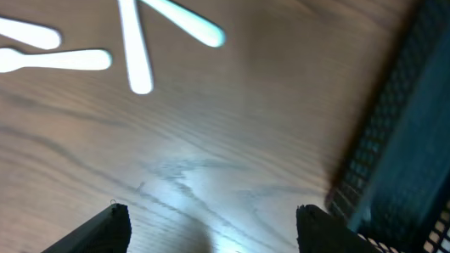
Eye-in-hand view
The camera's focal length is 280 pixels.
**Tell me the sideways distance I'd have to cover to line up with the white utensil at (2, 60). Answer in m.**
0.245 metres to the left.

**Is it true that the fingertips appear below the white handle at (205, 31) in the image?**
Yes.

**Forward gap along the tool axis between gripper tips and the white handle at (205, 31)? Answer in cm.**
About 24.3 centimetres along the axis.

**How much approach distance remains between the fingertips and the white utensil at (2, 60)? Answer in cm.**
The white utensil at (2, 60) is 25.1 centimetres ahead.

